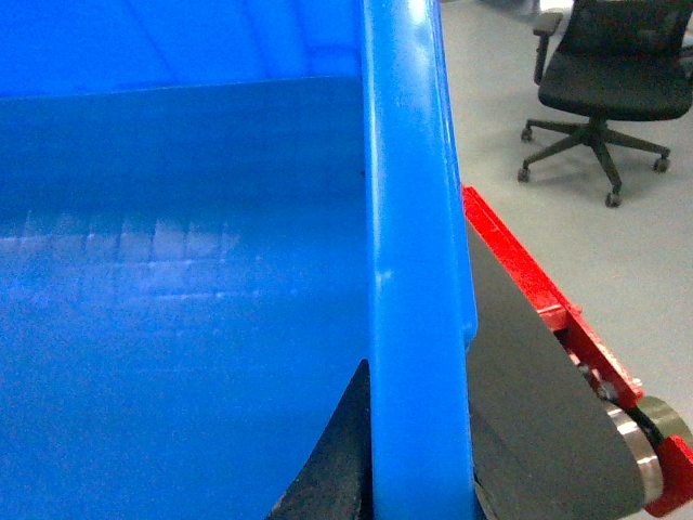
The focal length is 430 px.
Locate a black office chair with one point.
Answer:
(605, 76)

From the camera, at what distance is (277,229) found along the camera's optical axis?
25.8 cm

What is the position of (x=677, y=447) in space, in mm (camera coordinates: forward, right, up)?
(353, 263, -146)

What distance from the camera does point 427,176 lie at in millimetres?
78

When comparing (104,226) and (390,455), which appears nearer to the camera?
(390,455)

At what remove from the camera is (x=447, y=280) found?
0.236 ft

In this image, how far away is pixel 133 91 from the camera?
0.959 ft

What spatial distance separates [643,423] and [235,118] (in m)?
0.428

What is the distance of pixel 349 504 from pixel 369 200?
48 mm

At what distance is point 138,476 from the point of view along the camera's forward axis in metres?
0.219

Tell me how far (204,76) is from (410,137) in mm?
250

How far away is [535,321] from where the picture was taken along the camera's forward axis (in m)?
0.451

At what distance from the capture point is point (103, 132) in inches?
11.31

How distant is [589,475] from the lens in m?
0.361

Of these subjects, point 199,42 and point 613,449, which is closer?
point 199,42

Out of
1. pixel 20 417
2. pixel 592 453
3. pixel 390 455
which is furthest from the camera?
pixel 592 453

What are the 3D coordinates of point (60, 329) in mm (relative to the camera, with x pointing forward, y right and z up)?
(248, -169, -35)

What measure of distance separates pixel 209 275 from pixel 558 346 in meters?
0.351
